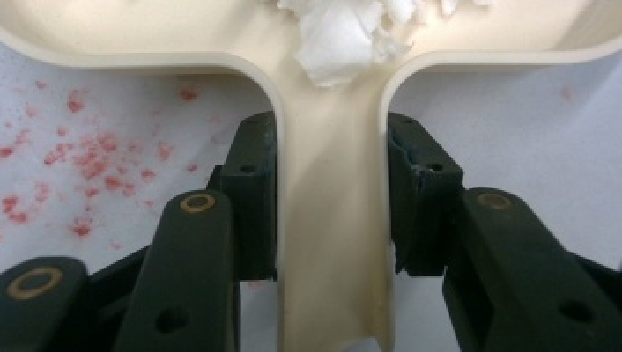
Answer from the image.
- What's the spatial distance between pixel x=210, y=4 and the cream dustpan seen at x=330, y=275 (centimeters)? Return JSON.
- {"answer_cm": 7.3}
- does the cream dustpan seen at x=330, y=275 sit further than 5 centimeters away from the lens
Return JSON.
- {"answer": true}
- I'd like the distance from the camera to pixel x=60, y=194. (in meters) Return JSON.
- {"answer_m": 0.110}
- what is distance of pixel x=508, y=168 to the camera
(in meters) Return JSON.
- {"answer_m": 0.117}
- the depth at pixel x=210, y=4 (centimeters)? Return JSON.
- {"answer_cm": 9.3}
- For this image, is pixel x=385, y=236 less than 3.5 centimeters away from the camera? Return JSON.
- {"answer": false}
